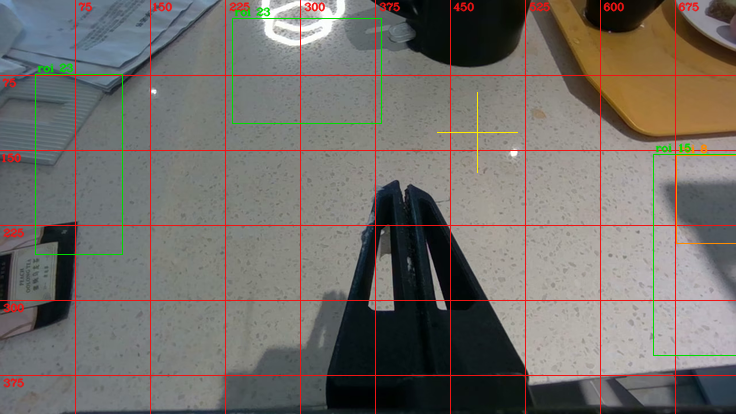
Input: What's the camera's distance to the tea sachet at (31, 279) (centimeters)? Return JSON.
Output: {"result_cm": 31}
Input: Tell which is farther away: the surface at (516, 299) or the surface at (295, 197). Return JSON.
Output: {"result": "surface at (295, 197)"}
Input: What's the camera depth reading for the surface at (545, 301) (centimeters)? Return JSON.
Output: {"result_cm": 29}
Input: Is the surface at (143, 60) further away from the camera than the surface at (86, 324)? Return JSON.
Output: {"result": true}
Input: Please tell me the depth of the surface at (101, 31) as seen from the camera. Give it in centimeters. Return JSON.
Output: {"result_cm": 47}
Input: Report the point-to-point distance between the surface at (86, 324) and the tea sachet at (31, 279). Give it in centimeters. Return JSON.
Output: {"result_cm": 7}
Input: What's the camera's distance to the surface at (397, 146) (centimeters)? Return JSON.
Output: {"result_cm": 37}
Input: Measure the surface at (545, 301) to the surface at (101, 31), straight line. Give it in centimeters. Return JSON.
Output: {"result_cm": 59}
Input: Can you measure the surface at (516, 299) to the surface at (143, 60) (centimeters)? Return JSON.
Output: {"result_cm": 47}
